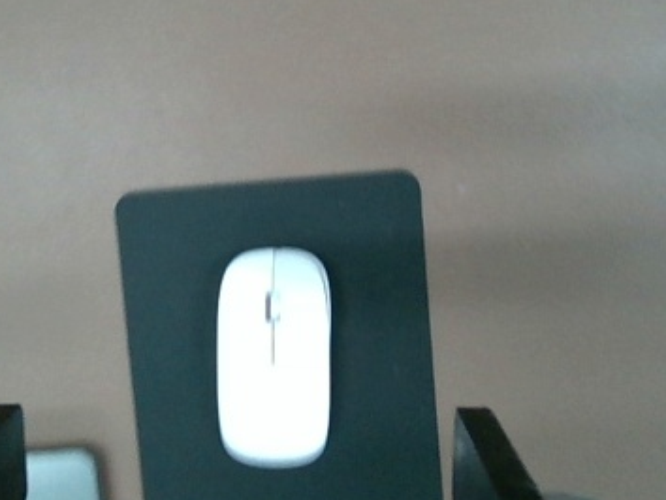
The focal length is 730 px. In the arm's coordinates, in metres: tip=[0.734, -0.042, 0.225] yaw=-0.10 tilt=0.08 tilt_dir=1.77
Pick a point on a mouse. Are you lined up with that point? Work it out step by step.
Mouse: at (275, 303)
Where the gripper would land: (274, 291)
Offset right in the picture ≈ 0.001 m
Offset up in the picture ≈ -0.006 m
Picture right, in the arm's axes = (cos(yaw), sin(yaw)) = (cos(-0.10), sin(-0.10)) = (0.995, -0.100)
Picture up, in the arm's axes = (-sin(yaw), cos(yaw)) = (0.100, 0.995)
Move = offset right · picture right + offset up · picture up = 0.001 · (0.995, -0.100) + (-0.006) · (0.100, 0.995) = (0.000, -0.006) m
Target = tip + move = (0.734, -0.042) + (0.000, -0.006) = (0.734, -0.048) m
Length of the move = √(0.000² + (-0.006)²) = 0.006 m
Lined up (within 0.02 m)? 0.006 < 0.02, so yes
